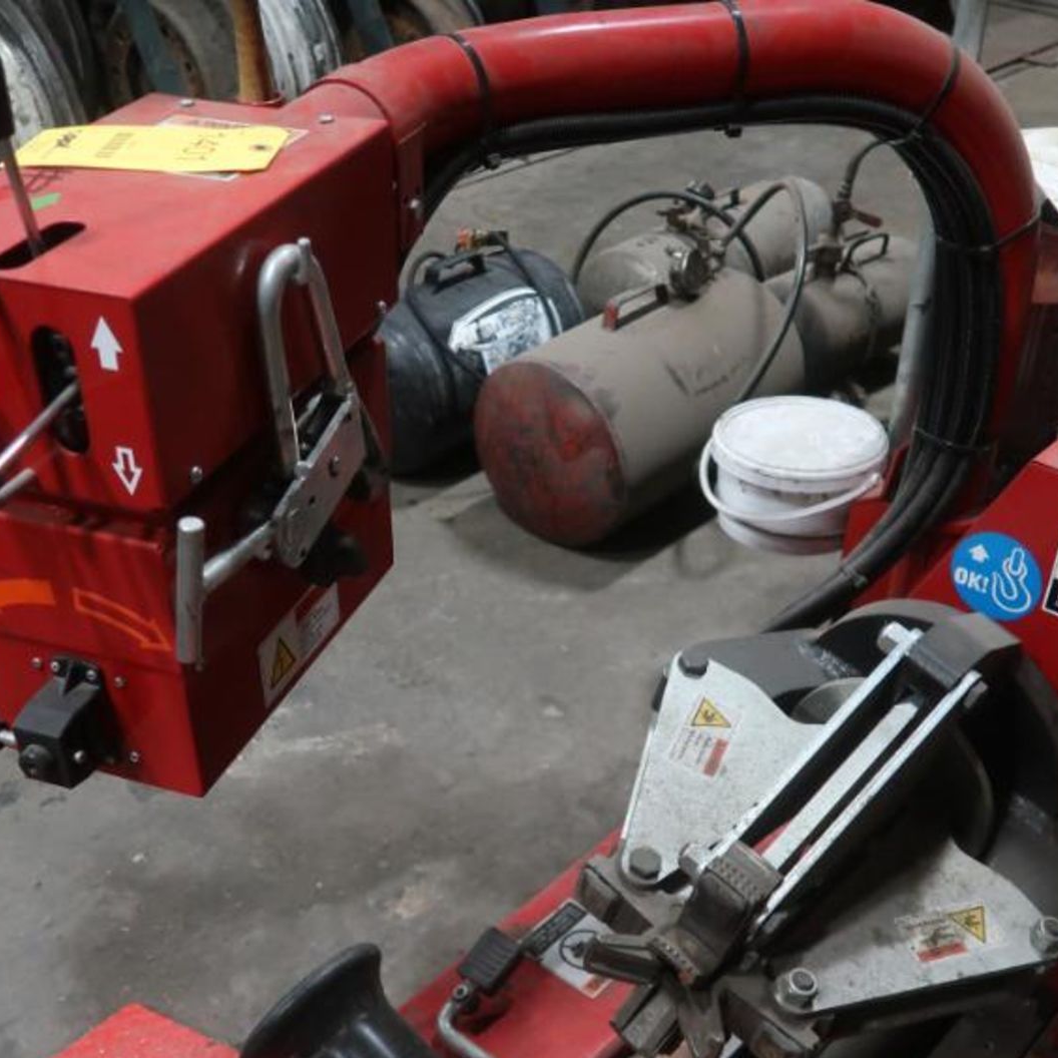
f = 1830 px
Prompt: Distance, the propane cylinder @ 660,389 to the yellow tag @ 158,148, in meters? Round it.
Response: 1.9

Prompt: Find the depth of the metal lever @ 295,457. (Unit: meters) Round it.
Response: 1.3

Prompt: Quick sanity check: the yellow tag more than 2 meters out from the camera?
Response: no

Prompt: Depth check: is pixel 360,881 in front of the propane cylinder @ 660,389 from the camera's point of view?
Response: yes

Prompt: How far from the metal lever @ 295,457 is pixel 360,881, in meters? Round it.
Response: 1.3

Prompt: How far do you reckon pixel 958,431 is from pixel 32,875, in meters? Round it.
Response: 1.4

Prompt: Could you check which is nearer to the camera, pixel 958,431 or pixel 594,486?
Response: pixel 958,431

